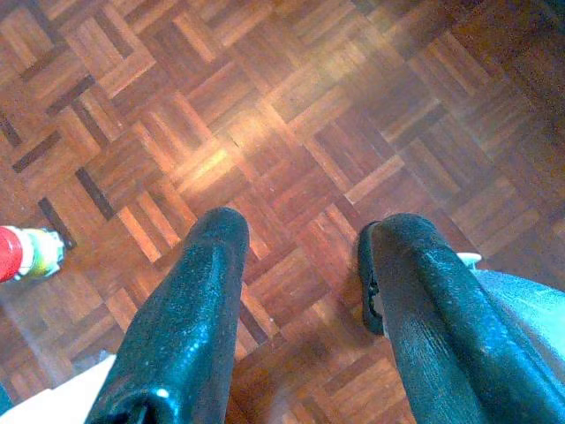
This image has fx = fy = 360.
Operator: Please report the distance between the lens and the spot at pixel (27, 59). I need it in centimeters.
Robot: 76.2 centimeters or so.
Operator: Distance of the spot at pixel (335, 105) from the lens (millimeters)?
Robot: It's about 692 millimeters away.
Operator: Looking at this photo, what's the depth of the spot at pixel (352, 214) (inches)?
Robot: It's about 26.5 inches away.
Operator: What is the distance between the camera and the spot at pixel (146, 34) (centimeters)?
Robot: Approximately 73.8 centimeters.
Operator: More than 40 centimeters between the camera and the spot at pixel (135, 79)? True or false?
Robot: True
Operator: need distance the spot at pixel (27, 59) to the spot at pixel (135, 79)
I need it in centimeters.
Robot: Just about 24.8 centimeters.
